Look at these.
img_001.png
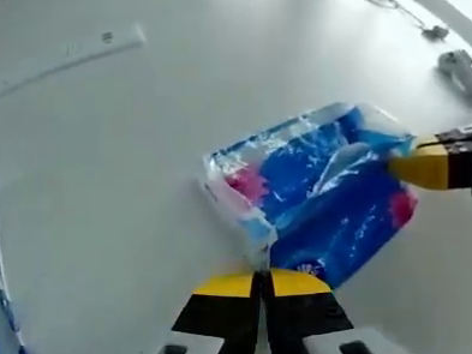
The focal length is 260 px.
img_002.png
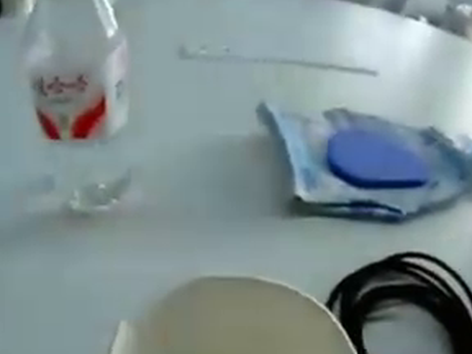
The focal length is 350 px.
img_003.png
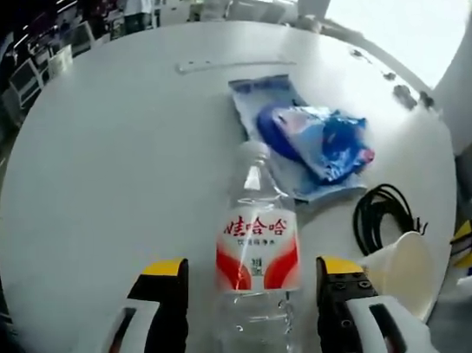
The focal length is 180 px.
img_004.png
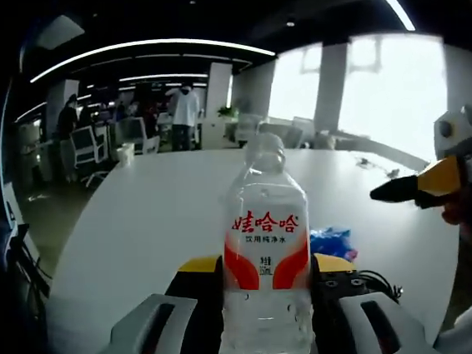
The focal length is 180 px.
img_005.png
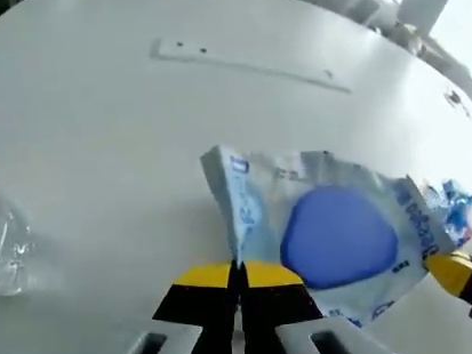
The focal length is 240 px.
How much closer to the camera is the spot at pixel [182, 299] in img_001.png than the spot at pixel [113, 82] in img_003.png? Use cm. 14.9 centimetres
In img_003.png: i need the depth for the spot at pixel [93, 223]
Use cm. about 13.5 centimetres
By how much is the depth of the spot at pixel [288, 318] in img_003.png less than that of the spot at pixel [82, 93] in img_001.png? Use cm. 11.0 centimetres
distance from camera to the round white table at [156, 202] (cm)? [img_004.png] about 46.2 centimetres
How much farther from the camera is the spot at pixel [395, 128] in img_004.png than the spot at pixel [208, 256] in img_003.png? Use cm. 142.3 centimetres
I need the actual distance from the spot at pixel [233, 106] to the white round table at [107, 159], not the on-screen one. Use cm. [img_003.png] about 17.6 centimetres
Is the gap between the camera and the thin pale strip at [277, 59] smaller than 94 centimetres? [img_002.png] yep
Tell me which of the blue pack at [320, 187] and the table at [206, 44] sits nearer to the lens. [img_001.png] the blue pack
